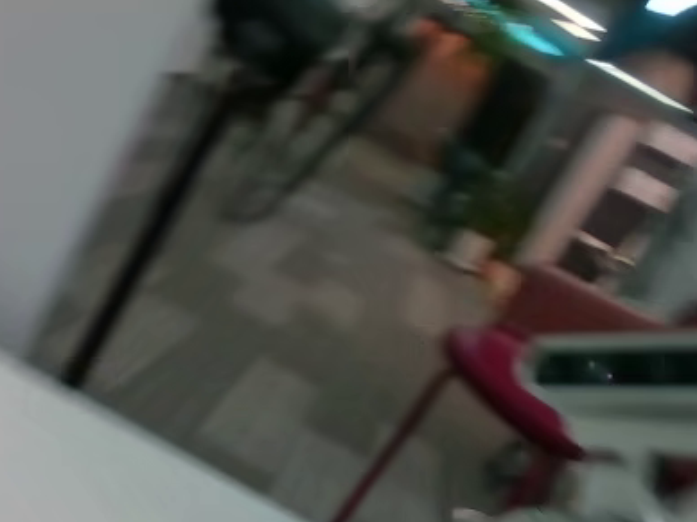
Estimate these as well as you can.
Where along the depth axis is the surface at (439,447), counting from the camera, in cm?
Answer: 303.8
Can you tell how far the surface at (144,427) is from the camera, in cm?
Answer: 234.7
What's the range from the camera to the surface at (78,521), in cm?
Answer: 56.0
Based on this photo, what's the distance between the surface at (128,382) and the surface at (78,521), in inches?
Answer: 79.5
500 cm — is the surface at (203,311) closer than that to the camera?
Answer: yes
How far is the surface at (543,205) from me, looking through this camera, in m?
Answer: 5.987
